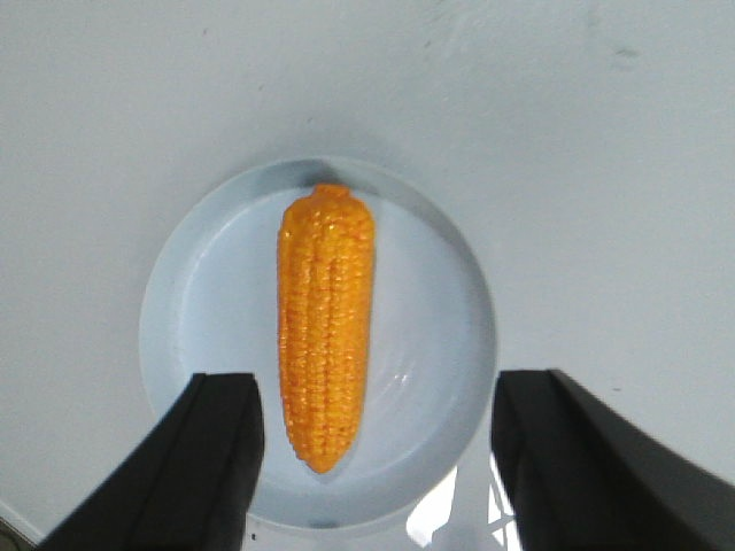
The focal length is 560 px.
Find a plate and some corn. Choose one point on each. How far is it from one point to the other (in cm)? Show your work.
Plate: pixel (210, 310), depth: about 31.0 cm
Corn: pixel (327, 229), depth: about 25.1 cm
Offset across the image: about 7.9 cm
Depth offset = 31.0 - 25.1 = 5.9 cm
Total distance = sqrt(offset across the image^2 + depth offset^2) = sqrt(7.9^2 + 5.9^2) = 9.9 cm
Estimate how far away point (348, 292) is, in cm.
25.3
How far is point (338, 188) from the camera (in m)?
0.265
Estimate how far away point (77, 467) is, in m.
0.332
